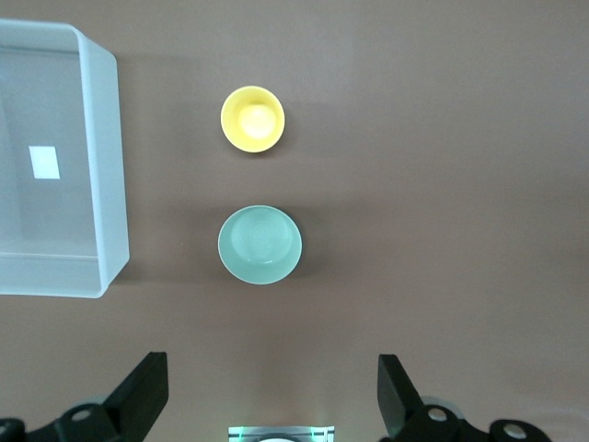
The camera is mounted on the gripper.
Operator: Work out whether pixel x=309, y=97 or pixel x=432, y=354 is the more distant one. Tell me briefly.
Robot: It would be pixel x=432, y=354.
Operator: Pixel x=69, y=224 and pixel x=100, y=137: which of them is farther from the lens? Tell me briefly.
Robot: Farther: pixel x=69, y=224
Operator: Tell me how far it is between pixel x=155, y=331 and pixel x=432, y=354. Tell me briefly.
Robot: They're about 47.8 cm apart.
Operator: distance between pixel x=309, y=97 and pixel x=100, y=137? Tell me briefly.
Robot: ~27.7 cm
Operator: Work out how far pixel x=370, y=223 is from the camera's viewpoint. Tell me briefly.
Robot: The depth is 55.5 cm.
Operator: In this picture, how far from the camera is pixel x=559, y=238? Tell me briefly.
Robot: 57.4 cm, roughly.
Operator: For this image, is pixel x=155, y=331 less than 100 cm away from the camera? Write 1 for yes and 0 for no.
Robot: 1
